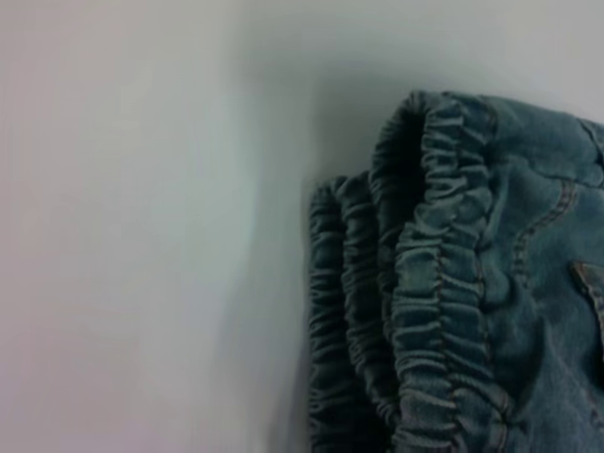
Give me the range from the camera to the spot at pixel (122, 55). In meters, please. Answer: ~0.183 m.
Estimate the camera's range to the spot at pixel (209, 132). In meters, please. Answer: ~0.196 m.
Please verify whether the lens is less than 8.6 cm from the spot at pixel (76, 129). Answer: Nope.
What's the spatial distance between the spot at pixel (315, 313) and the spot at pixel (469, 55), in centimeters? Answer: ~16.6 cm.
